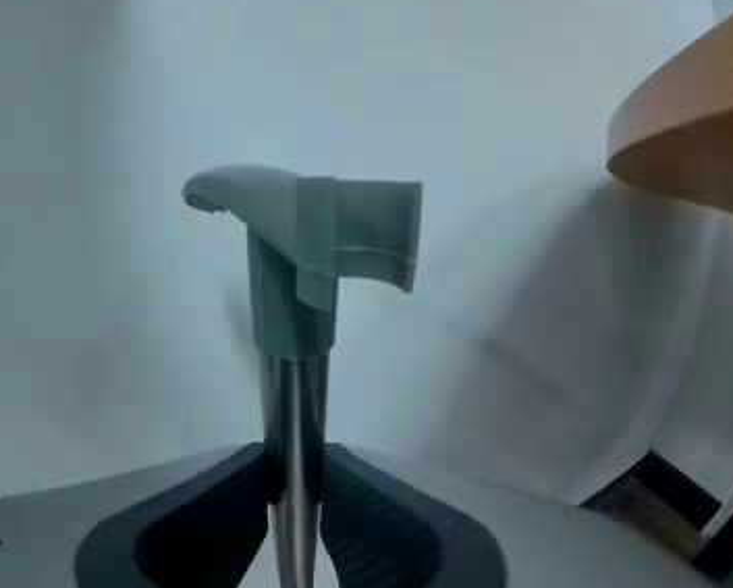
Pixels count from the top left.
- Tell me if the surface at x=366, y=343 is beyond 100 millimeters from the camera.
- Yes.
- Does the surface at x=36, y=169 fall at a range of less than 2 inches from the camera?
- No.
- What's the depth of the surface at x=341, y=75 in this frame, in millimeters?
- Around 188 millimeters.
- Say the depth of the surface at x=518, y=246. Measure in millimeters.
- Around 286 millimeters.
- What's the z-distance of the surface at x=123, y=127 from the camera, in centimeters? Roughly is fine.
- Around 15 centimeters.
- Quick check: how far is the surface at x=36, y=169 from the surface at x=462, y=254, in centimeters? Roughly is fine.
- Around 33 centimeters.
